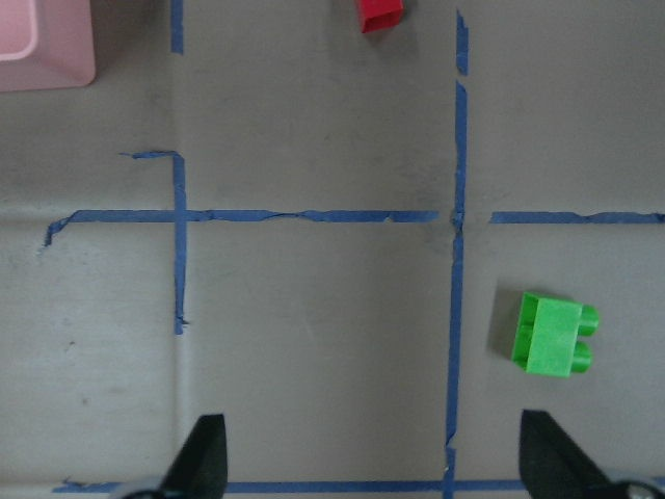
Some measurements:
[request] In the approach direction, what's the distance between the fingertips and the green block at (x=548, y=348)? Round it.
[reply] 23 cm
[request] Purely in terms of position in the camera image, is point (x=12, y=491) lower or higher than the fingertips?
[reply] Lower
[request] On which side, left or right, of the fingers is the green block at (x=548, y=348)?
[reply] Right
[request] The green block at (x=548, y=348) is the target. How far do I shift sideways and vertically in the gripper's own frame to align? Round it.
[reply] Right by 16 cm and down by 5 cm
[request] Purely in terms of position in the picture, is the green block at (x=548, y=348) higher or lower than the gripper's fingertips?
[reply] Higher
